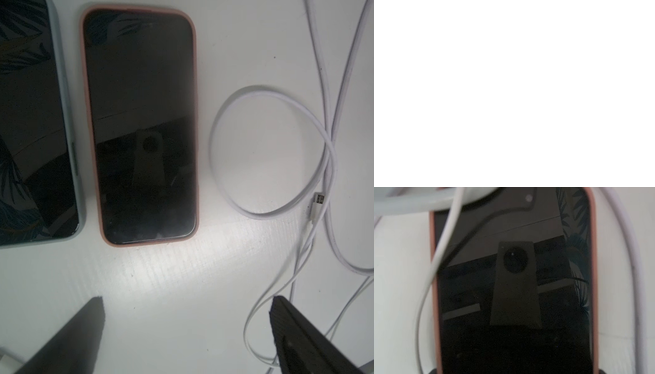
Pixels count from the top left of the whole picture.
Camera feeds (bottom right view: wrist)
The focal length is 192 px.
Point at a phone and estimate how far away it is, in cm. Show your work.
Pixel: (514, 294)
Edges: (432, 310), (595, 308)
Span in pixels = sqrt((595 - 432)**2 + (310 - 308)**2) = 163 px
Real span ~ 7.1 cm
Depth = focal length * real span / span in pixels = 192 * 7.1 / 163 = 8.4 cm
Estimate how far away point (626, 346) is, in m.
0.100
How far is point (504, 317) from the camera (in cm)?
8.3
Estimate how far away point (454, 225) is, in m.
0.084
